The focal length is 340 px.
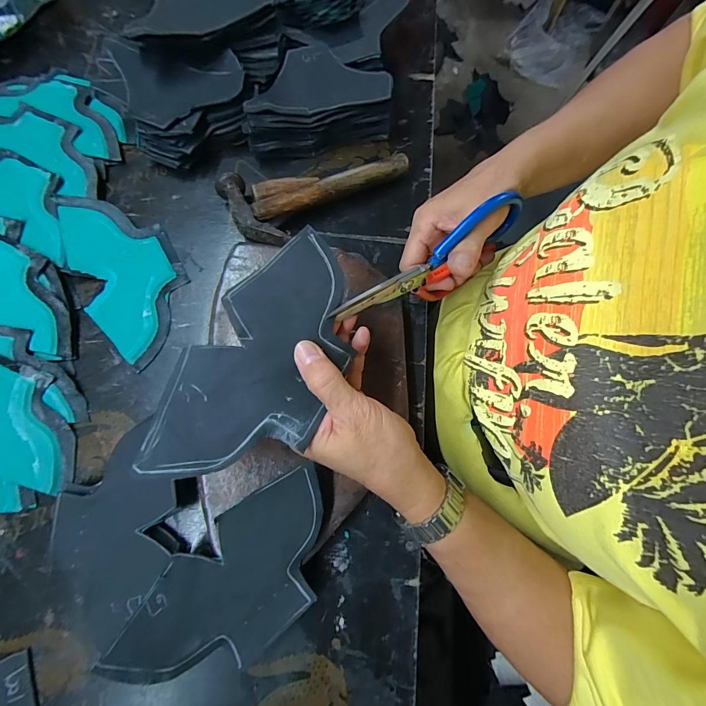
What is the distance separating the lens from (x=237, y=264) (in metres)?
0.325

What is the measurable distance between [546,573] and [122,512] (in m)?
0.320

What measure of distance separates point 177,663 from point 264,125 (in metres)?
0.459

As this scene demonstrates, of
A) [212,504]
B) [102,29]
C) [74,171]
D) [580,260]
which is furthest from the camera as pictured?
[102,29]

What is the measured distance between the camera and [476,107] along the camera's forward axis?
1273 millimetres

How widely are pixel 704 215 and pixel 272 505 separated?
0.995 ft

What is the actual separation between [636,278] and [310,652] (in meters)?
0.333

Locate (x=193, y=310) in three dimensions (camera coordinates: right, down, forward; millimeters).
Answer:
(-155, -41, 334)

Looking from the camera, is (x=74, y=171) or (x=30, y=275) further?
(x=74, y=171)

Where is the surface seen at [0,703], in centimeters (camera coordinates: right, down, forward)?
(-25.1, 24.9, 24.5)

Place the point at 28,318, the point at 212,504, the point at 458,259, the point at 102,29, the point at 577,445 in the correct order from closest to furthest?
the point at 577,445 < the point at 458,259 < the point at 212,504 < the point at 28,318 < the point at 102,29

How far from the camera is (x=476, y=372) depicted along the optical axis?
27.1cm

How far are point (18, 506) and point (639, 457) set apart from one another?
435mm

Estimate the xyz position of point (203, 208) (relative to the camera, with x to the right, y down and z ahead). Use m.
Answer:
(-0.158, -0.152, 0.363)

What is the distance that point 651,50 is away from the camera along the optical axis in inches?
10.50

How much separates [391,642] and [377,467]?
0.164m

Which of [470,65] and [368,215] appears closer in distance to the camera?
[368,215]

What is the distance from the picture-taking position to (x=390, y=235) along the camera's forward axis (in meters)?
0.357

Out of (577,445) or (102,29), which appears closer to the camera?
(577,445)

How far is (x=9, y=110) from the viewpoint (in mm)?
367

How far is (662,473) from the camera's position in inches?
5.97

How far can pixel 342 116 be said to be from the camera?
1.162 feet

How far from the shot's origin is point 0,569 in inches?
10.81
